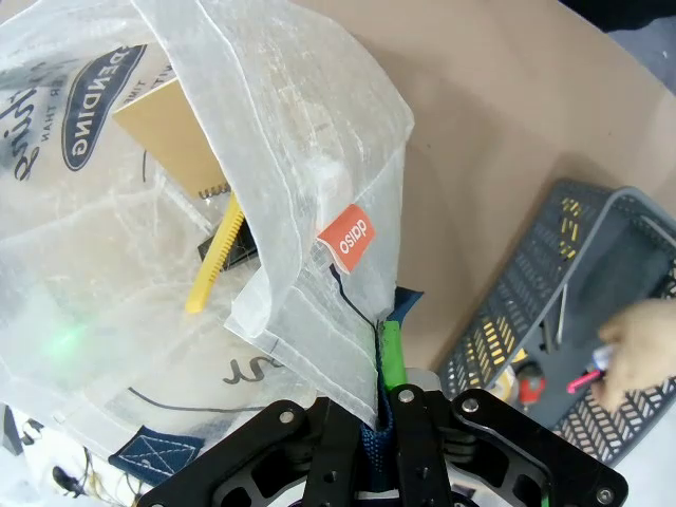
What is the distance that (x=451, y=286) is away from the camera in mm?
379

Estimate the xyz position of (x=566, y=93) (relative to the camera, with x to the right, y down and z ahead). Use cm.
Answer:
(22.3, -16.3, 29.4)

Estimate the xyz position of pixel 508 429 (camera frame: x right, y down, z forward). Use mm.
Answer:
(44, 41, 83)

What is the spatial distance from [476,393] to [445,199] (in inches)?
11.16

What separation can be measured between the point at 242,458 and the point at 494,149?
0.341 meters

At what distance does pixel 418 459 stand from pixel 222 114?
86mm

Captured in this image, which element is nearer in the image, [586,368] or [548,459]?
[548,459]

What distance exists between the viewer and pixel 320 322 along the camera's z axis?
0.097 meters

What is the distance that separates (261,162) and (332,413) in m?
0.066

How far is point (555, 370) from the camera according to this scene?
1.224 feet

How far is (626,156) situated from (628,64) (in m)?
0.098

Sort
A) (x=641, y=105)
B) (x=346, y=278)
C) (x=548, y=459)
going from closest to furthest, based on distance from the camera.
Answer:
(x=548, y=459), (x=346, y=278), (x=641, y=105)

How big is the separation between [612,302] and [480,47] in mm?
296

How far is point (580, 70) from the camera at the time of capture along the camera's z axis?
28.2cm

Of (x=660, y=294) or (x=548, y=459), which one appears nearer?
(x=548, y=459)

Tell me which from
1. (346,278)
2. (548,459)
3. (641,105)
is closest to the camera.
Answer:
(548,459)

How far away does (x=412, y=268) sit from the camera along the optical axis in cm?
38.2

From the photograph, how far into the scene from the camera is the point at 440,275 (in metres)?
0.378

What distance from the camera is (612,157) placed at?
30.1 centimetres

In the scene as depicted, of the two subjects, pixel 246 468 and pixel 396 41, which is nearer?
pixel 246 468

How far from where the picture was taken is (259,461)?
83 millimetres

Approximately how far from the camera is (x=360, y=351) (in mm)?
111

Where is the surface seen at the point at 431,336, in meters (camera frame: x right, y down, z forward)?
(0.107, 0.077, 0.400)
